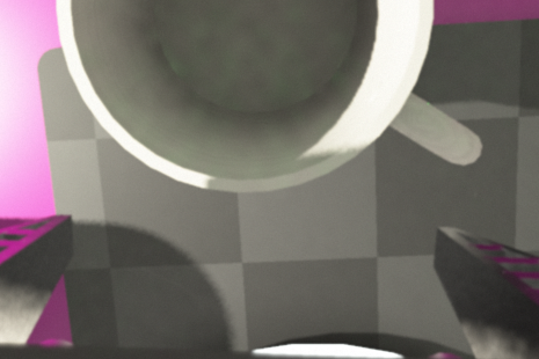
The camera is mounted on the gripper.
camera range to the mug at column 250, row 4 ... 22.7 cm
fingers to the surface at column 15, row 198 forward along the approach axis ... 12.2 cm
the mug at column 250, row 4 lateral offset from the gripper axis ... left: 0.2 cm
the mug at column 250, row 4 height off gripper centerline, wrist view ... up: 4.7 cm
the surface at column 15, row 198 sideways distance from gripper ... left: 10.1 cm
